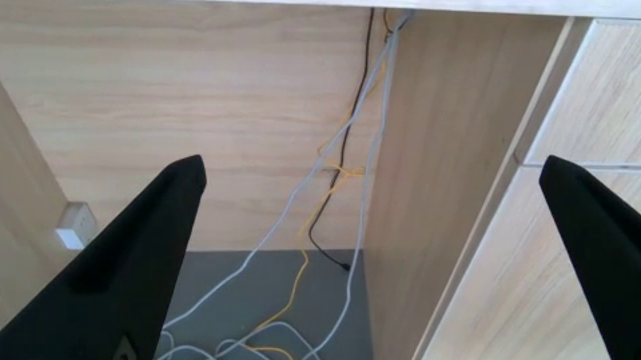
<question>Guess how far the spot at pixel (262, 340) is from the lens. Reply in plain English.</question>
<answer>I'd estimate 43.3 in.</answer>
<question>distance from the spot at pixel (289, 8) to the spot at pixel (514, 202)? Reply in plain English.</question>
<answer>About 21.6 in.</answer>
<question>How far into the scene is the spot at pixel (514, 202), counting from the camera? Reply in plain English.</question>
<answer>Somewhere near 16.0 in.</answer>
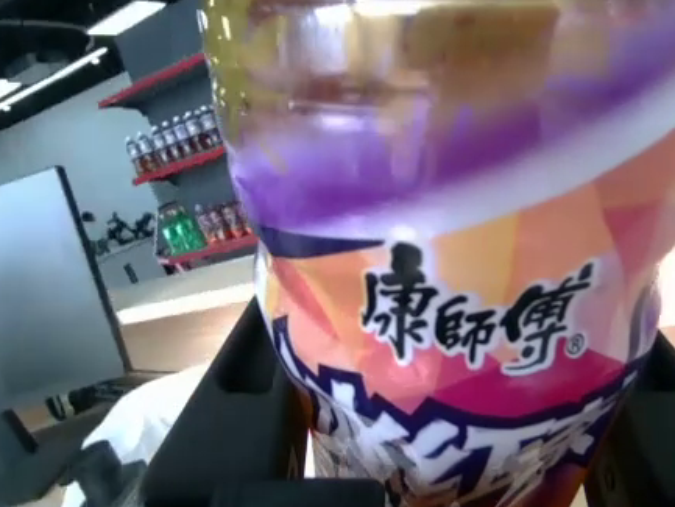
<question>Guess how far the spot at pixel (164, 390) is from the lens. Reply in plain English.</question>
<answer>I'd estimate 21.5 in.</answer>
<question>distance from the spot at pixel (663, 467) to the spot at pixel (186, 492)? Reply in plain English.</question>
<answer>About 2.5 in.</answer>
<question>How far into the scene is the spot at pixel (412, 269), counting from the camera? Reply in plain English.</question>
<answer>Somewhere near 2.3 in.</answer>
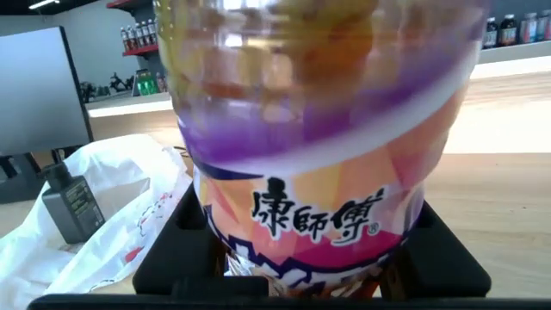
<question>Guess how far the spot at pixel (102, 207) is from the lens. Reply in plain English.</question>
<answer>I'd estimate 22.4 in.</answer>
<question>distance from the spot at pixel (173, 258) to the spot at pixel (244, 192)? Reply in plain English.</question>
<answer>About 1.1 in.</answer>
<question>How far into the scene is the spot at pixel (156, 200), counting from the camera? Reply in plain English.</question>
<answer>Somewhere near 17.4 in.</answer>
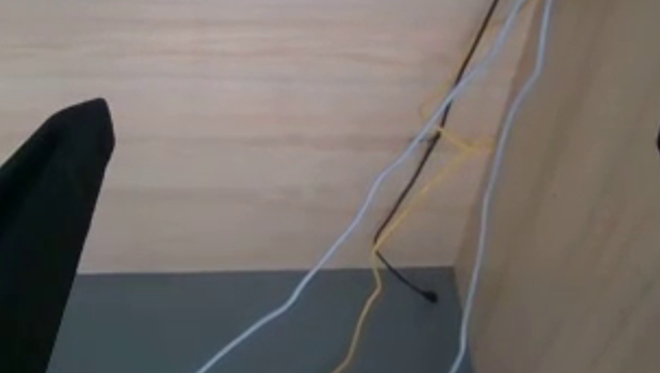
<question>Guess how far the spot at pixel (360, 79) is from the lens. Reply in plain English.</question>
<answer>I'd estimate 37.5 in.</answer>
<question>distance from the spot at pixel (536, 271) to the spot at pixel (608, 97)? Reply in plain English.</question>
<answer>About 10.9 in.</answer>
<question>How far into the scene is the spot at pixel (604, 134), counting from the camera? Reply in plain English.</question>
<answer>Somewhere near 28.3 in.</answer>
